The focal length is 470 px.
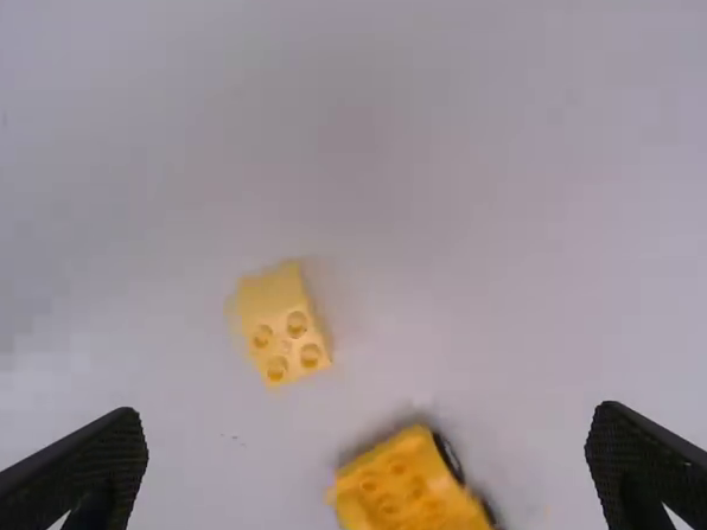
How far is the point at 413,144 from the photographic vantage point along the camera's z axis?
208 millimetres

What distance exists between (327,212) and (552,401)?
14.9 centimetres

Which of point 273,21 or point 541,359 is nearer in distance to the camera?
point 273,21

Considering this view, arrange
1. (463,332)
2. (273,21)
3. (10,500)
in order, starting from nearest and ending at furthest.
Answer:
(10,500), (273,21), (463,332)

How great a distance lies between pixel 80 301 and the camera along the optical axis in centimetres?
22.1

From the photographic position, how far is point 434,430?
23.6cm

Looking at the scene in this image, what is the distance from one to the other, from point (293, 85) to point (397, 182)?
6.2cm

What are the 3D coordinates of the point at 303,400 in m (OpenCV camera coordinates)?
(-0.025, 0.068, 0.232)

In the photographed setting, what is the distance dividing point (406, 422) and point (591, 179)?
148mm

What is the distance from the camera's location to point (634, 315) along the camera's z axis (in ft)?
0.738

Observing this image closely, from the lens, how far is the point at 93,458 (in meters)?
0.079

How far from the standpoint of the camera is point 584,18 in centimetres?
19.7

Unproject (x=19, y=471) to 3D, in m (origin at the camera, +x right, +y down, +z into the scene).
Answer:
(-0.048, 0.030, 0.068)

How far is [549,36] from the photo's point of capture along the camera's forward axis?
0.199 metres

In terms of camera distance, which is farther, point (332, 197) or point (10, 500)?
point (332, 197)

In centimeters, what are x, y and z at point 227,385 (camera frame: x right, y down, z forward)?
(-6.2, 6.0, 23.0)

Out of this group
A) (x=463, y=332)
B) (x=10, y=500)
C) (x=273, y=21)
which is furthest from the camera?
(x=463, y=332)

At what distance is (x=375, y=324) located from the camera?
0.737ft

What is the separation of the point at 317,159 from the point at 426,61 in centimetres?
6.4

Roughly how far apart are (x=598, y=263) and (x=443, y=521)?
0.145 m

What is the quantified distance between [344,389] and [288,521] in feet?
0.268

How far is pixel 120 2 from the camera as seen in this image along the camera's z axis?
195mm

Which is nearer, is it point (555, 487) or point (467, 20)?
point (467, 20)
